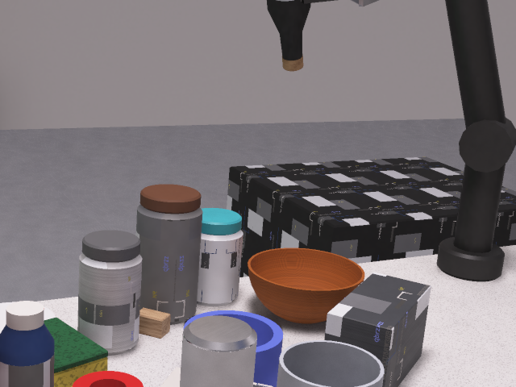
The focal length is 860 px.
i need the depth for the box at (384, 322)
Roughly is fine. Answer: 78 cm
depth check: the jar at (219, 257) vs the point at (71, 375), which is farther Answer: The jar at (219, 257)
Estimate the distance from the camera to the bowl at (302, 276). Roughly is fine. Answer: 103 cm
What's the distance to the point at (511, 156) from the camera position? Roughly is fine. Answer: 564 cm
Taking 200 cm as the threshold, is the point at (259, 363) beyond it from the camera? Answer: No
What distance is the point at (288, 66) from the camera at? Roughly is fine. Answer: 123 cm
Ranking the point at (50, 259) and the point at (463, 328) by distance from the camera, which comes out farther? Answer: The point at (50, 259)
